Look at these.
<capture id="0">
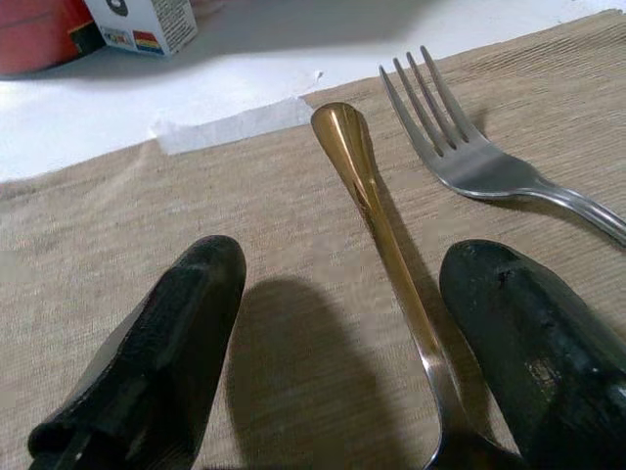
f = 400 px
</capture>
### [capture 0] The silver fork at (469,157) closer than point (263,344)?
no

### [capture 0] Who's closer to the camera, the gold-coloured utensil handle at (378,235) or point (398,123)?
the gold-coloured utensil handle at (378,235)

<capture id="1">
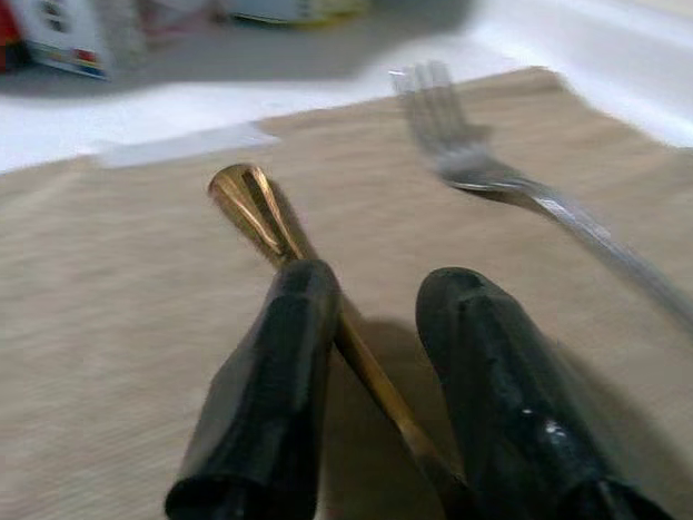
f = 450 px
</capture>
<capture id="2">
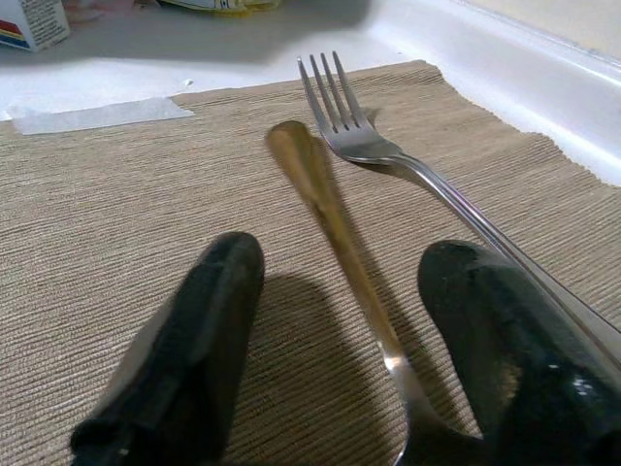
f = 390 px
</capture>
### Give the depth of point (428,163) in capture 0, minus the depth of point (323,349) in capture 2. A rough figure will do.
37 mm

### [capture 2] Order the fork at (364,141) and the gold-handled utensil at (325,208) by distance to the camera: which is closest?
the gold-handled utensil

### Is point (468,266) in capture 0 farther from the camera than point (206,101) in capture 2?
no

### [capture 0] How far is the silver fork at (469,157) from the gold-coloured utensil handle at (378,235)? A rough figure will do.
about 45 mm

